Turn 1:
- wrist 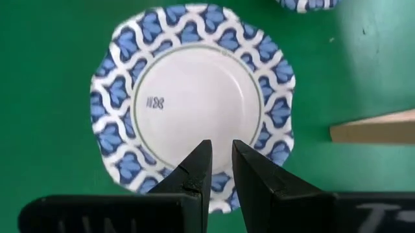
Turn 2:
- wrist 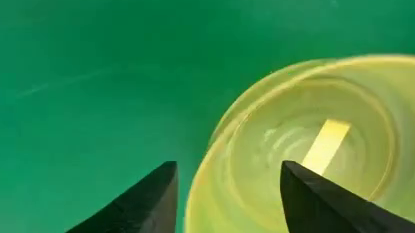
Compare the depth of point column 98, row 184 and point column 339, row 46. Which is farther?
point column 98, row 184
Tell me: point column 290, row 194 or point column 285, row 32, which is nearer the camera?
point column 290, row 194
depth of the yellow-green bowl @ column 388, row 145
about 146 millimeters
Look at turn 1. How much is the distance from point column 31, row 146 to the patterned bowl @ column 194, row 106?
about 153 millimeters
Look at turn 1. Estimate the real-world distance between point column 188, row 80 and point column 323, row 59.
about 162 millimeters
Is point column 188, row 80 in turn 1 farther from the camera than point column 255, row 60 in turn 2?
yes
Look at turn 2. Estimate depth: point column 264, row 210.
about 158 millimeters
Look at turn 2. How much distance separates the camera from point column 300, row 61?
about 144 millimeters
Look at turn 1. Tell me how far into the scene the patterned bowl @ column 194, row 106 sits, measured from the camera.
about 216 millimeters
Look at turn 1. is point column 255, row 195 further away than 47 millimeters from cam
yes
